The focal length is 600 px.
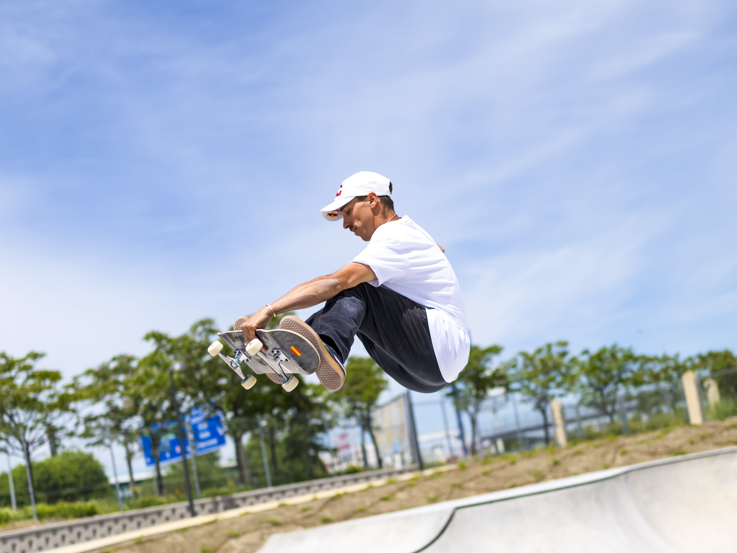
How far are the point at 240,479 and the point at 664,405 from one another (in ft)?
56.8

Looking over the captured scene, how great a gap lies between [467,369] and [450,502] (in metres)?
26.5

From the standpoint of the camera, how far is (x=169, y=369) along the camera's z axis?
76.8ft

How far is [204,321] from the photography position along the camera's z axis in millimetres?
25766

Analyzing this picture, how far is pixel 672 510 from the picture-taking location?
994 cm

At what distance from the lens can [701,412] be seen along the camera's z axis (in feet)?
77.1

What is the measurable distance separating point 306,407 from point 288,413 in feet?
2.74

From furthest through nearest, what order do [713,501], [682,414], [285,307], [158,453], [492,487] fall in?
[682,414] > [158,453] > [492,487] > [713,501] > [285,307]

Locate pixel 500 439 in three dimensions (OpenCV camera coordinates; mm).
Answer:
(5695, 7018, 25789)

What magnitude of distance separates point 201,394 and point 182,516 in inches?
316

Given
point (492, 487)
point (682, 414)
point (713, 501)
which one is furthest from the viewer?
point (682, 414)

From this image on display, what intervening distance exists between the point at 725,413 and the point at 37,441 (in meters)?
25.1

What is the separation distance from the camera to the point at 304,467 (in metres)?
21.3

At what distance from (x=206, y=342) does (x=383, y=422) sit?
26.8ft

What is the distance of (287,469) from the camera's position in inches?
821

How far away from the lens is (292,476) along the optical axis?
20831 mm

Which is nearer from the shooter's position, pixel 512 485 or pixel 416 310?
pixel 416 310

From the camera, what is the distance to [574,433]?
26.5m

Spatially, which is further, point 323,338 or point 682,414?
point 682,414

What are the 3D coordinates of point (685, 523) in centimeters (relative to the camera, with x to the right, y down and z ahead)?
(510, 398, 966)

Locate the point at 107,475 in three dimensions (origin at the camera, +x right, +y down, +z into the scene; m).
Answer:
(-7.57, 5.78, 17.34)

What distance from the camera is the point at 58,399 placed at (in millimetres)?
19892

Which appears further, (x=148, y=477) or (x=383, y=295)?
(x=148, y=477)
